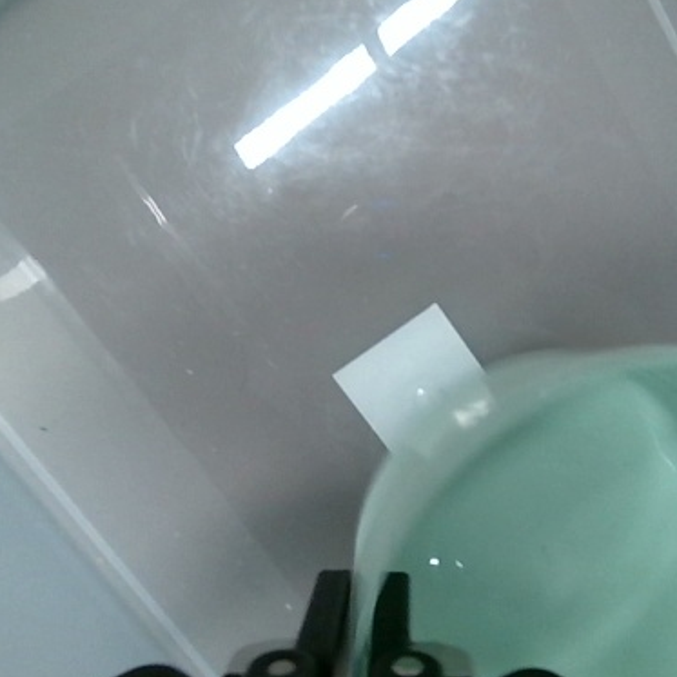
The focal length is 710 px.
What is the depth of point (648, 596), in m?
0.205
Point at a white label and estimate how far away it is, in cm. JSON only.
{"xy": [411, 376], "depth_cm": 19.8}
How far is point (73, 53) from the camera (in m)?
0.175
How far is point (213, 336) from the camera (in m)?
0.195
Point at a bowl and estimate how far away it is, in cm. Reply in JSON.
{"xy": [636, 539], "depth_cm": 20.4}
